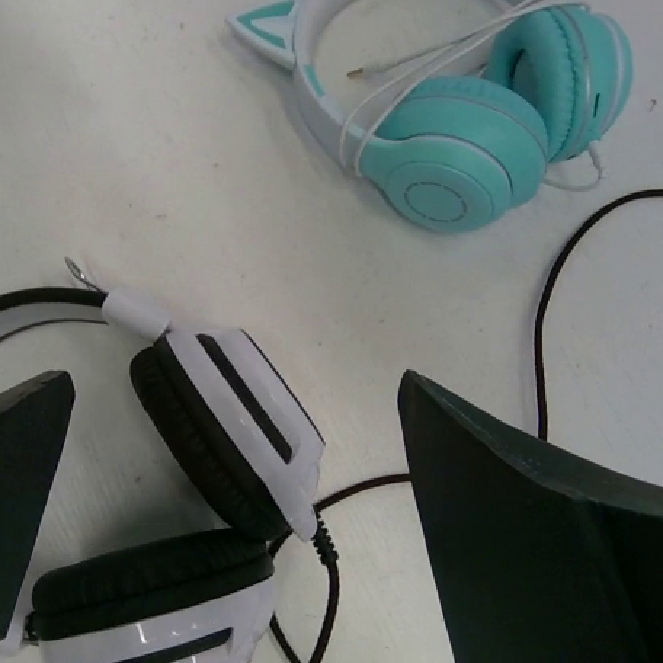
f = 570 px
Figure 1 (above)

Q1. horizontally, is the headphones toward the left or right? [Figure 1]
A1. right

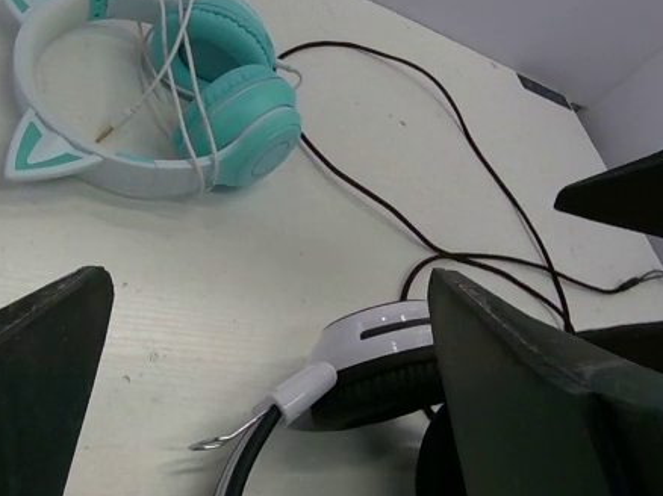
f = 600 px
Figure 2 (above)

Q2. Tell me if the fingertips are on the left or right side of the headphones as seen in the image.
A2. right

